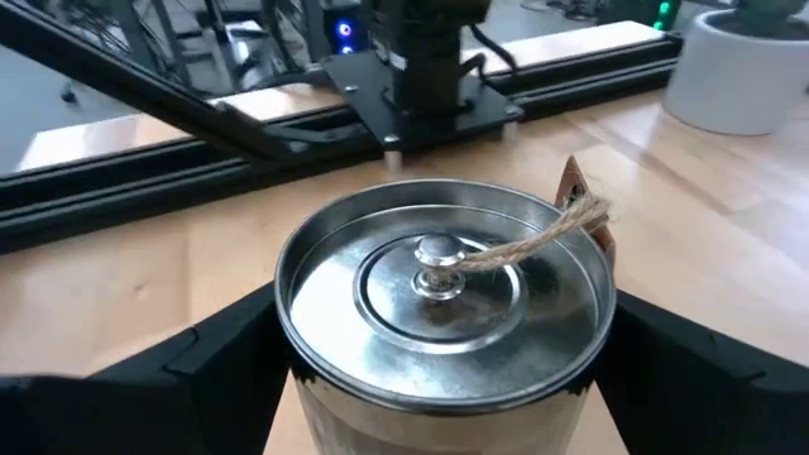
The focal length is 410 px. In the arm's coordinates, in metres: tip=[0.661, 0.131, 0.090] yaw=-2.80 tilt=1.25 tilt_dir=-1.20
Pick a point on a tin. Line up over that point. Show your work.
Tin: at (445, 297)
Going straight down, the gripper lands at: (442, 294)
Gap right in the picture ≈ 0.000 m
Gap up in the picture ≈ -0.012 m
Picture right, in the arm's axes = (cos(yaw), sin(yaw)) = (cos(-2.80), sin(-2.80)) = (-0.942, -0.335)
Picture up, in the arm's axes = (-sin(yaw), cos(yaw)) = (0.335, -0.942)
Move = gap right * picture right + gap up * picture up = 0.000 * (-0.942, -0.335) + (-0.012) * (0.335, -0.942) = (-0.004, 0.011) m
New position = tip + move = (0.661, 0.131) + (-0.004, 0.011) = (0.657, 0.142) m
Length of the move = sqrt((-0.004)^2 + 0.011^2) = 0.012 m
Already lined up (within 0.02 m)? 0.012 < 0.02, so yes
